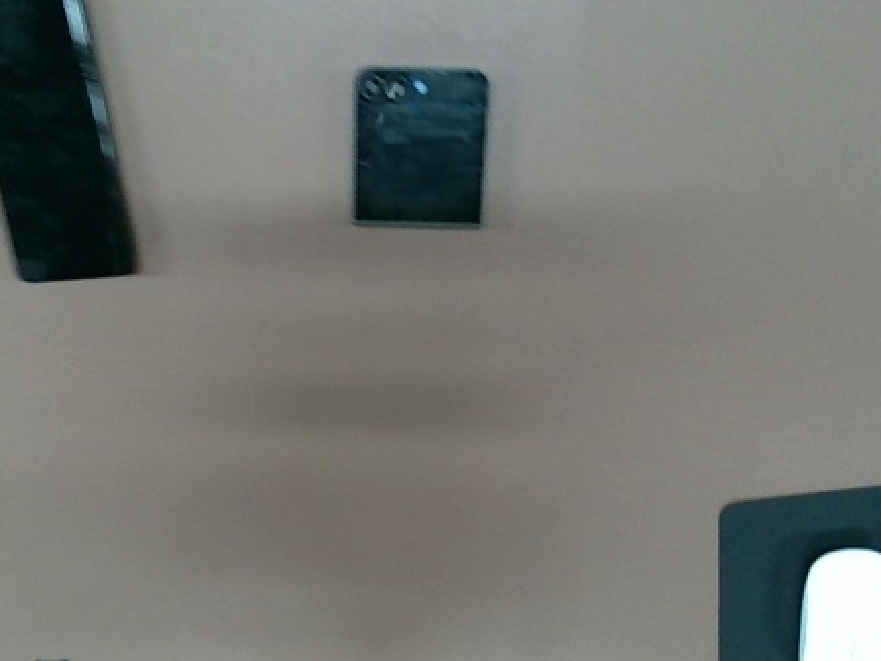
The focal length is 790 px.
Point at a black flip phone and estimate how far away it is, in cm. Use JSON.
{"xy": [422, 116], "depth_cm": 42.0}
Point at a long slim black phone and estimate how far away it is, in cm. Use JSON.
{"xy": [29, 49], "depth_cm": 41.8}
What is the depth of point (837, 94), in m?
0.407
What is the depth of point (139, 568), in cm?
55.1
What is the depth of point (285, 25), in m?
0.414
